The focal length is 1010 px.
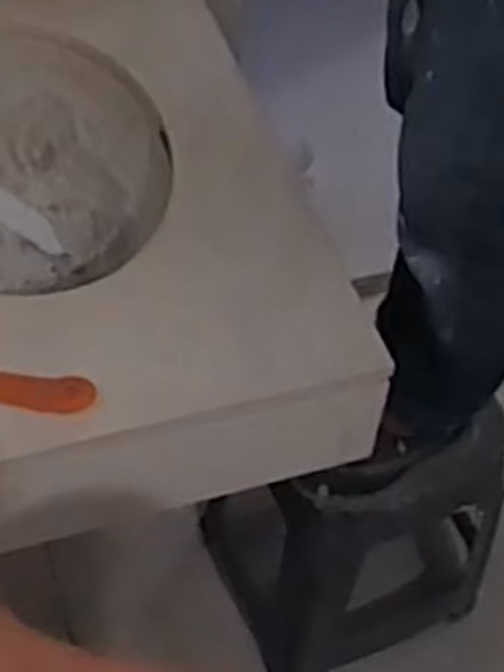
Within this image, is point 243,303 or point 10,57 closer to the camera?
point 243,303

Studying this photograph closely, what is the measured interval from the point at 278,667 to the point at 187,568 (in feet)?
0.743

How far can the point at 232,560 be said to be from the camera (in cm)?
151.1

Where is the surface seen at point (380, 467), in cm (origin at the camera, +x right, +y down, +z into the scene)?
(17.0, 17.5, 132.4)

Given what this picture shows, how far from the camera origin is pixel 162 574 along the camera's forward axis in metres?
1.635

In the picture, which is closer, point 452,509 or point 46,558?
point 452,509

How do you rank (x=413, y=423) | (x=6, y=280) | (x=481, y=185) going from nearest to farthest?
(x=481, y=185) < (x=6, y=280) < (x=413, y=423)

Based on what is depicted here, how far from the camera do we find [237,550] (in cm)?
146.2

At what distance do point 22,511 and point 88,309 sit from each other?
0.618 feet

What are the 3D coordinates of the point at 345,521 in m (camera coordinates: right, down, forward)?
(0.117, 0.232, 1.243)

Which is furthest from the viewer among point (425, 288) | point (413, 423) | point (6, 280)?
point (413, 423)

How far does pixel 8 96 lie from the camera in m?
1.200

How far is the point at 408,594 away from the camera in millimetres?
1586

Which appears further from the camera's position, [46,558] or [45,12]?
[46,558]

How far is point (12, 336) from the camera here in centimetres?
89.7

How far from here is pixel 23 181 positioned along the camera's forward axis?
1191mm

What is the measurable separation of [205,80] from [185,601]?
2.836ft

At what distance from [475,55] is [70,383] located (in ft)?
1.365

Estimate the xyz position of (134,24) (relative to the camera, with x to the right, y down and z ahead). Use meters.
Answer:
(-0.140, -0.369, 1.214)

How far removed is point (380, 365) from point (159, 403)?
0.203m

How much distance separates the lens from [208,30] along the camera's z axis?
121.3 cm

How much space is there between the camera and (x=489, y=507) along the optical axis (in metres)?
1.404

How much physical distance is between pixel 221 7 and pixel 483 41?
64.7 centimetres
